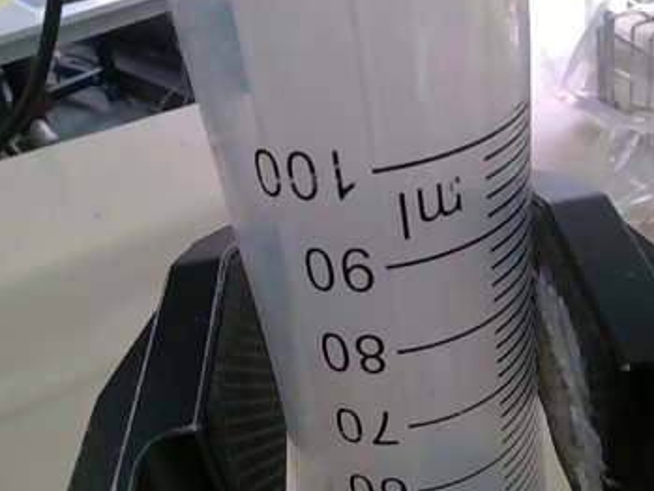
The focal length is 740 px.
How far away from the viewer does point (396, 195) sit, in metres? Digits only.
0.066

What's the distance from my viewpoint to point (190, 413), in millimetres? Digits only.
63

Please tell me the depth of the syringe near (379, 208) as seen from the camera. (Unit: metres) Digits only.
0.067

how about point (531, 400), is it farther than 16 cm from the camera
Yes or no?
No

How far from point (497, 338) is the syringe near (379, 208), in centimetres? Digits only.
2.2

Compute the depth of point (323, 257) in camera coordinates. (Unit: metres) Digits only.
0.070

